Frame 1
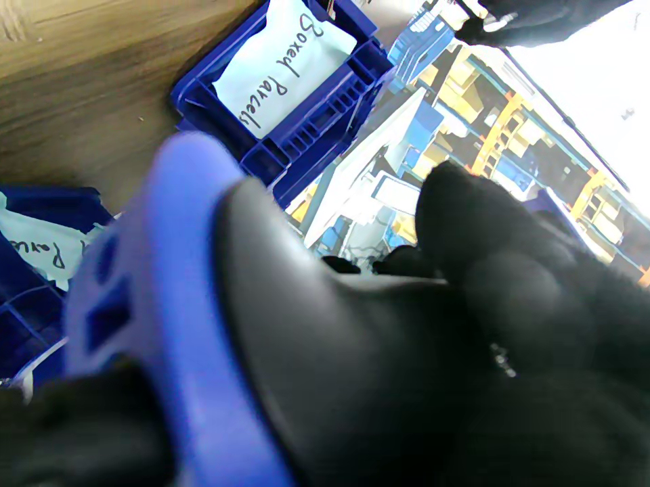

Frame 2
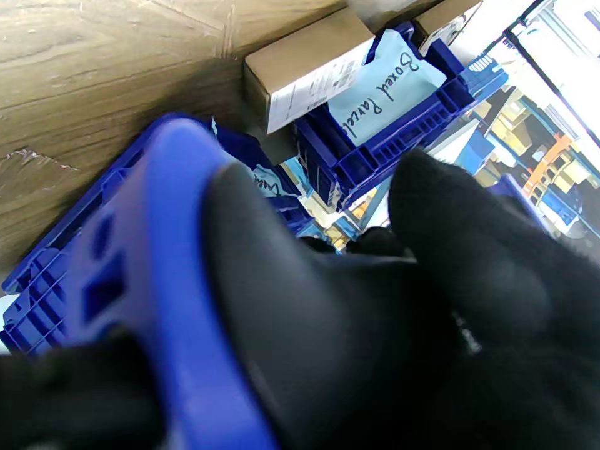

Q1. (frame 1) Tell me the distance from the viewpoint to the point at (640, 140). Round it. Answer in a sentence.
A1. The point at (640, 140) lies at roughly 124 cm from the camera.

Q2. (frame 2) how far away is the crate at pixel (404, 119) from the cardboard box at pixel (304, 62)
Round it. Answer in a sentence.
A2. The 3D distance between the cardboard box at pixel (304, 62) and the crate at pixel (404, 119) comes to 17 cm.

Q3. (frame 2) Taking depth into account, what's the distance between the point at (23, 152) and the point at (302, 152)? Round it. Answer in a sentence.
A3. The point at (302, 152) lies at a distance from the point at (23, 152) of about 33 cm.

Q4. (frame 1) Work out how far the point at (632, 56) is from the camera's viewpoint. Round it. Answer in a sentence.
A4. The distance from the camera to the point at (632, 56) is 127 cm.

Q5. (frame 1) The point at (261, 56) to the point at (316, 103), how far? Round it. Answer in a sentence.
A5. Measured point to point, the point at (261, 56) and the point at (316, 103) are 7 cm apart.

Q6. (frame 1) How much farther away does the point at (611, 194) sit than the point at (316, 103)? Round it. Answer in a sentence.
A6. The depth gap between the point at (316, 103) and the farther point at (611, 194) is 76 cm.

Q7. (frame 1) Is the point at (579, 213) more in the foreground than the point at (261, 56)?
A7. no

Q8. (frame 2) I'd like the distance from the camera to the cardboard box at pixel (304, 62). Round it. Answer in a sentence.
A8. From the lens, the cardboard box at pixel (304, 62) is about 31 cm away.

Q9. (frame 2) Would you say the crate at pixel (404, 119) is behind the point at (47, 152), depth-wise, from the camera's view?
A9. yes

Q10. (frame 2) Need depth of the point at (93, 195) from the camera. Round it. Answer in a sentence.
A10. In camera coordinates, the point at (93, 195) has a depth of 30 cm.

